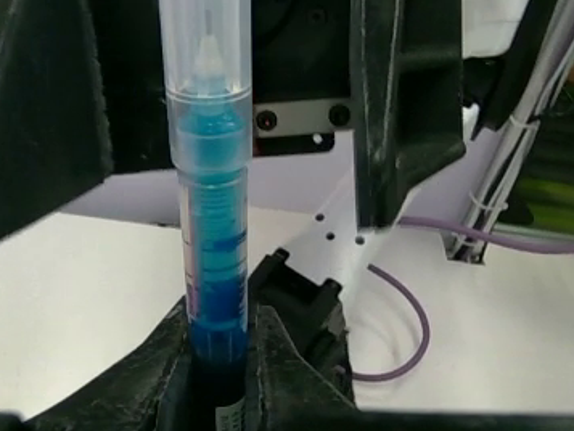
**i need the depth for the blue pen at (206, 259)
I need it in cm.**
approximately 9.3 centimeters

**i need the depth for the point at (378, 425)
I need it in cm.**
approximately 3.3 centimeters

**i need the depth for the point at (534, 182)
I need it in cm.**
approximately 291.9 centimeters

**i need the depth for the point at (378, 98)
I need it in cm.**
approximately 10.8 centimeters

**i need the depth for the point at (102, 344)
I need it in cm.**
approximately 57.1 centimeters

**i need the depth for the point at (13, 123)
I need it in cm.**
approximately 11.8 centimeters

